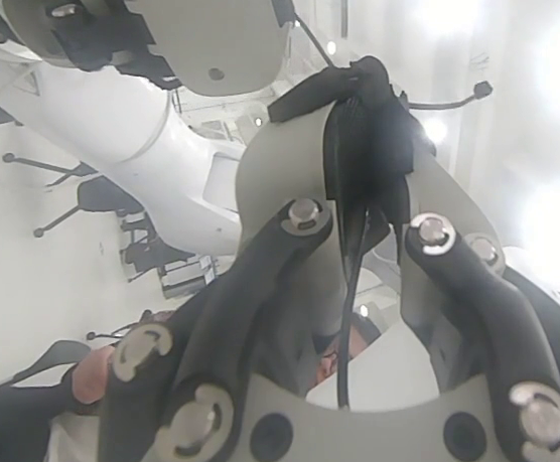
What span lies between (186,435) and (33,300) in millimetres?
3214

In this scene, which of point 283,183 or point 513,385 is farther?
point 283,183

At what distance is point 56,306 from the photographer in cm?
335.7

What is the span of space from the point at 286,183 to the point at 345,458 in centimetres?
6.4

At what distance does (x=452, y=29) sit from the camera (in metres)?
4.640

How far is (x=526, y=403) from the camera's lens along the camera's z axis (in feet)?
0.217

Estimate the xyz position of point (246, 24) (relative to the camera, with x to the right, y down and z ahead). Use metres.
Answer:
(-0.011, -0.068, 0.141)

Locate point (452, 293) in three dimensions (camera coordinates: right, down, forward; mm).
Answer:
(32, 11, 81)

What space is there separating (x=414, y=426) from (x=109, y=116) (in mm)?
352

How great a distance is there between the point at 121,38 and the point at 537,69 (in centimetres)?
497.5

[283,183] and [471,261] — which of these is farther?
[283,183]

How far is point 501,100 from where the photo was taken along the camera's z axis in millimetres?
4500

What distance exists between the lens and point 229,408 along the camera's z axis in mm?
75

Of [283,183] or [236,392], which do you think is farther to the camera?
[283,183]

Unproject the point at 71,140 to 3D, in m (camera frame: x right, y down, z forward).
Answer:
(-0.150, -0.074, 0.371)

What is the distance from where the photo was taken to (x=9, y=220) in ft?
9.123

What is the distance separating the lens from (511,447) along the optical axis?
6.5cm

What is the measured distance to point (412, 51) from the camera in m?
5.200

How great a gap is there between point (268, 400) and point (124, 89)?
1.106ft

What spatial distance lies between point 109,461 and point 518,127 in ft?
17.205

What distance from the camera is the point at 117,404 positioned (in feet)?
0.276
